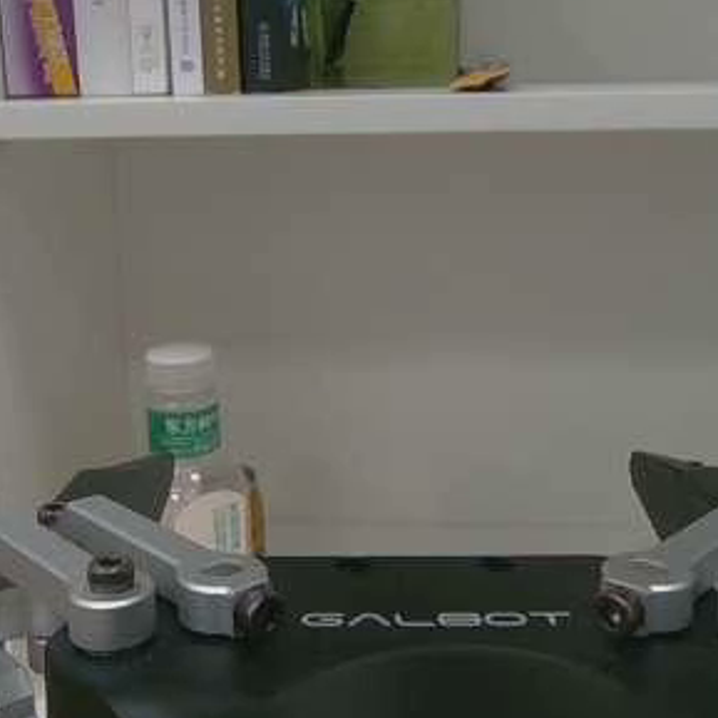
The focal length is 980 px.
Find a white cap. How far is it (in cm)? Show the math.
Location: (182, 368)
Edge pixels: (147, 368), (214, 368)
Size in the image = 214 - 147 = 67 px
Actual size ≈ 3.6 cm
Distance = focal length · actual size / size in the image = 980 · 3.6 / 67 = 52.7 cm
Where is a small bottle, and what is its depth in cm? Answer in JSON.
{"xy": [214, 500], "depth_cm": 54.2}
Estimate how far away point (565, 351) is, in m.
0.734
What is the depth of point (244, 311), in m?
0.747
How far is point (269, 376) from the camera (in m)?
0.755
